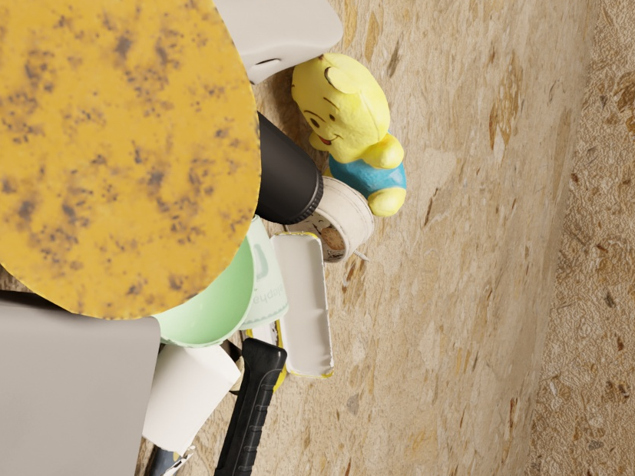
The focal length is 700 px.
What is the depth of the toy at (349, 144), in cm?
81.1
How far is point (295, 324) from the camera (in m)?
0.818
